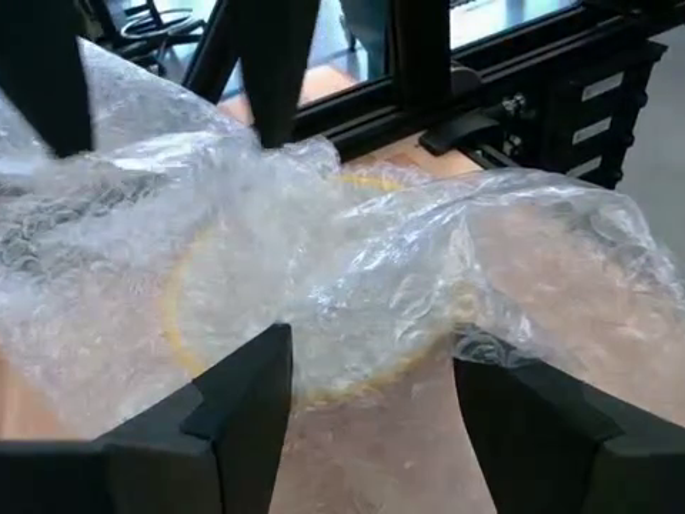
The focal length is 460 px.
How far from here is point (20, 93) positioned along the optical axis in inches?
4.51

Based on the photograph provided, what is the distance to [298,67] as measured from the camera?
10.1 centimetres

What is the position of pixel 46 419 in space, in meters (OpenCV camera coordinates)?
(-0.154, 0.084, 0.234)

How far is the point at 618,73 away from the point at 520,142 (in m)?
0.100

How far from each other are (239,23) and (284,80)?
0.014 m

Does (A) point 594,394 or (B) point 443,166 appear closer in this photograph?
(A) point 594,394

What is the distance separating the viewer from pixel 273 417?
82 mm

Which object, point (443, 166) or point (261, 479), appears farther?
point (443, 166)

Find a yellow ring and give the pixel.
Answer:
(180, 309)

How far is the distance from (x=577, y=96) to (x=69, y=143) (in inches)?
16.10

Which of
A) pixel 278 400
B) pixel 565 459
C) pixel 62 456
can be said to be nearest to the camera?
pixel 62 456

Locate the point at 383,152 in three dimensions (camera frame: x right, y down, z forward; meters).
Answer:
(0.031, -0.080, 0.356)

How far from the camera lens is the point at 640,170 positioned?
1403 mm

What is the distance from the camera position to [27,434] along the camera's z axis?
0.229 meters

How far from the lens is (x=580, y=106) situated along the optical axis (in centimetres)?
41.2

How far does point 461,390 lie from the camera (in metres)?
0.096

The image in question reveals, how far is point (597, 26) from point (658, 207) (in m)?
1.089

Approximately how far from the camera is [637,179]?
138.0cm
